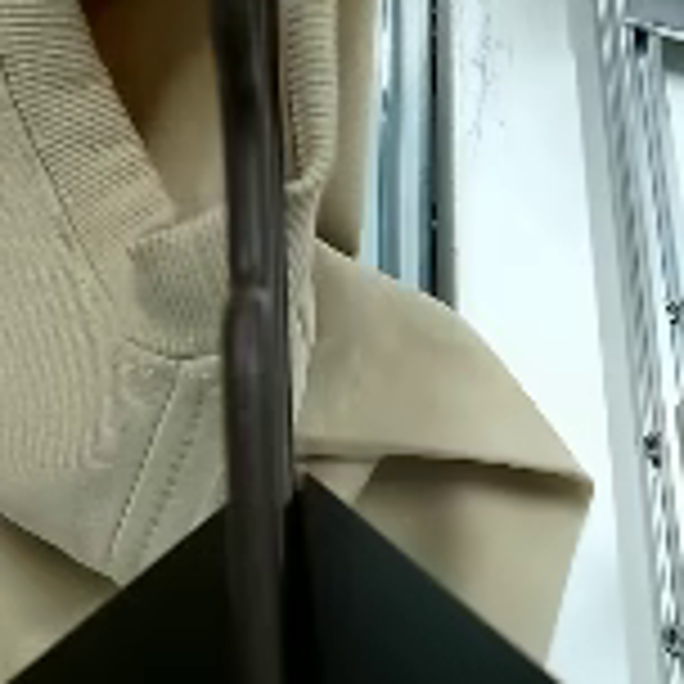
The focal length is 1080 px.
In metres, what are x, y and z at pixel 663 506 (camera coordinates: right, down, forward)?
(0.109, 0.056, 0.378)

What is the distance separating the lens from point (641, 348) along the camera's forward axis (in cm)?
40.8

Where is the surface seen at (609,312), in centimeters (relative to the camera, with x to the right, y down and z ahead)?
(10.0, -1.1, 41.6)

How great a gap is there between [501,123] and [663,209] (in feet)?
0.23

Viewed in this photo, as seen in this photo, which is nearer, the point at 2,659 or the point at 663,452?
the point at 2,659

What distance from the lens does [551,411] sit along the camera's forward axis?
387 millimetres

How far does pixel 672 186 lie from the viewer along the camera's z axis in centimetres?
44.2

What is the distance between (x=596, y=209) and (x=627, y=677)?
18.1 cm

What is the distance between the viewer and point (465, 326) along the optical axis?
1.218ft

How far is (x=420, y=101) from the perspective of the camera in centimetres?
43.1

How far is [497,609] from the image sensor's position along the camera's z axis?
345mm

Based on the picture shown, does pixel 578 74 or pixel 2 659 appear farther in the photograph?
pixel 578 74

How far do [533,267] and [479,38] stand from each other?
108 millimetres

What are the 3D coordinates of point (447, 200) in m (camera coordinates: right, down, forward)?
(0.040, -0.054, 0.414)

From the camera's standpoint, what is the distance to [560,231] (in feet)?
1.40

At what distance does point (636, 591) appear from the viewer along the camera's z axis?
0.37 m

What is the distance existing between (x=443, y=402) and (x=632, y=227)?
0.437ft

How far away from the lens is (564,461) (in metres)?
0.36

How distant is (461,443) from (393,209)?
10.2cm

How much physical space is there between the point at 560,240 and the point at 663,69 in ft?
0.36
